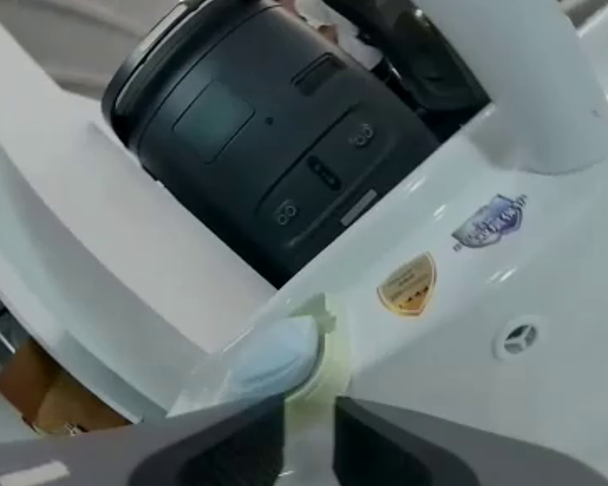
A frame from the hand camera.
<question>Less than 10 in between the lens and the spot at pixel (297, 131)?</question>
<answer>no</answer>
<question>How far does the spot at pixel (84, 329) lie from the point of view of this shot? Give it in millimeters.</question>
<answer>about 312 mm</answer>
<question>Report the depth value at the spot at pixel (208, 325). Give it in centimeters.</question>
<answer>about 32.6 cm</answer>
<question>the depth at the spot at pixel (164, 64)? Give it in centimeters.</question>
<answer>about 47.0 cm</answer>
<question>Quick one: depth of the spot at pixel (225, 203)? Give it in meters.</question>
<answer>about 0.533 m</answer>
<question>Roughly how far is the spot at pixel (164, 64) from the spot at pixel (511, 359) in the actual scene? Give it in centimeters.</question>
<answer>about 71.1 cm</answer>
